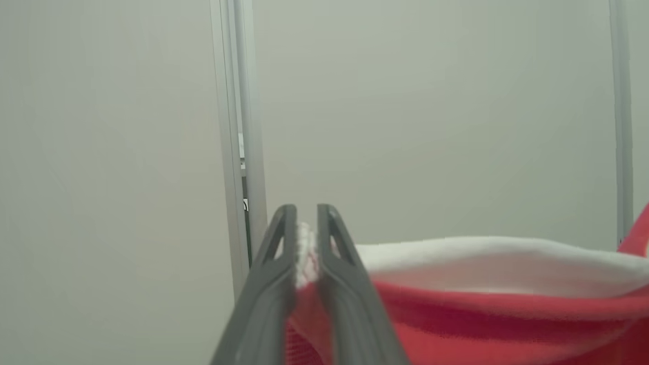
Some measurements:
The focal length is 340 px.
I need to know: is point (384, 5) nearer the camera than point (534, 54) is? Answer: Yep.
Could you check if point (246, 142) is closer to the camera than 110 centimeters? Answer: Yep.
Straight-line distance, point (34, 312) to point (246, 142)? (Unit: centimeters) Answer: Roughly 45.3 centimeters.
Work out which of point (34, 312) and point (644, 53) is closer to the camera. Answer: Going with point (34, 312).
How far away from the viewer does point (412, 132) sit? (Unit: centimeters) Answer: Point (412, 132) sits about 75.3 centimeters away.
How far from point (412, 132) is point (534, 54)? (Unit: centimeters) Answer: I'd say 39.8 centimeters.
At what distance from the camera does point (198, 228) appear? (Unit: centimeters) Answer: Point (198, 228) sits about 60.7 centimeters away.
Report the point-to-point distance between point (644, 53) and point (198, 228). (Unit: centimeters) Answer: Roughly 127.5 centimeters.
